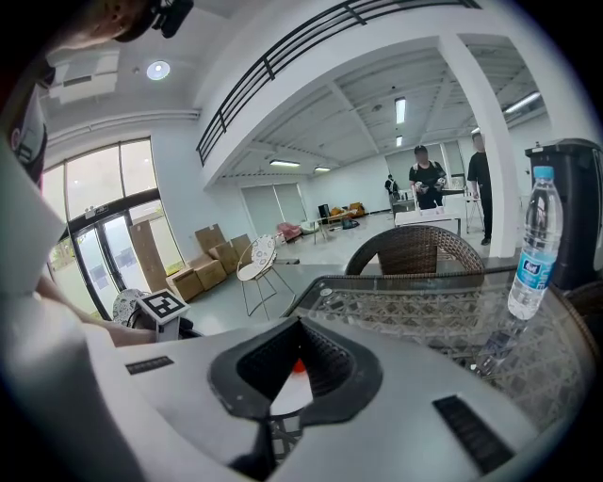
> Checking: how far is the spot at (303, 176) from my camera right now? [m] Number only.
5.95
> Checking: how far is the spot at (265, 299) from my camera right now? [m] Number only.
1.58
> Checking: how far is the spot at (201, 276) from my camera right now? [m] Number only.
2.24
